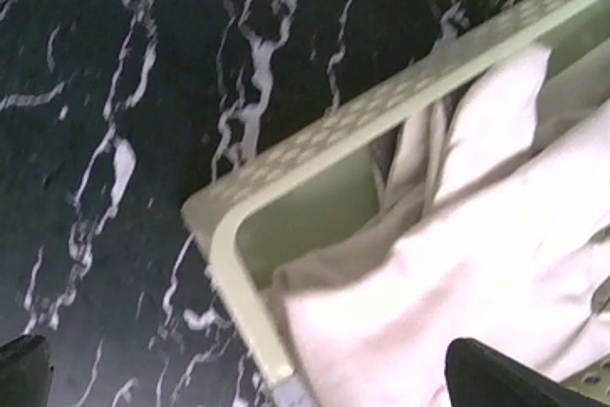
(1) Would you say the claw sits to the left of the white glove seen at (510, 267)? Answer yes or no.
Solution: Yes.
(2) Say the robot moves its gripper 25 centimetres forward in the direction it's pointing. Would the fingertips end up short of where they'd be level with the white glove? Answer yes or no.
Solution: No.
